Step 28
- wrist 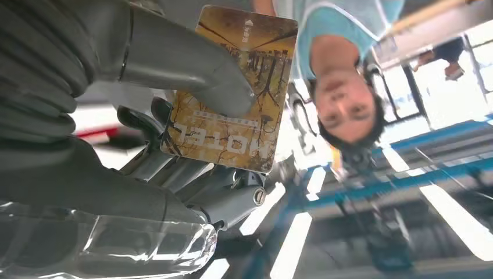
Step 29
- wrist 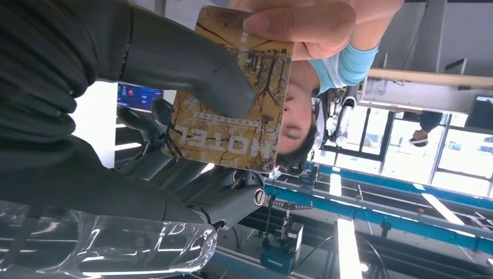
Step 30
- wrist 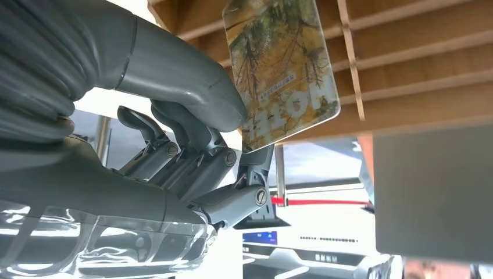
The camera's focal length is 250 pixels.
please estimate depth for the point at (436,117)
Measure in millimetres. 174
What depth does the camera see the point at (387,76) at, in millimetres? 172
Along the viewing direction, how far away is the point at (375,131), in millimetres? 198
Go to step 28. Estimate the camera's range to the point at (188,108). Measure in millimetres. 124
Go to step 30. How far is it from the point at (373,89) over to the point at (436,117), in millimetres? 48
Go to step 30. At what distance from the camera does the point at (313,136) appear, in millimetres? 227
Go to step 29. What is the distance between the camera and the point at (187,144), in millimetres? 124
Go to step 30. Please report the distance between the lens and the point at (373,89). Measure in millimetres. 176
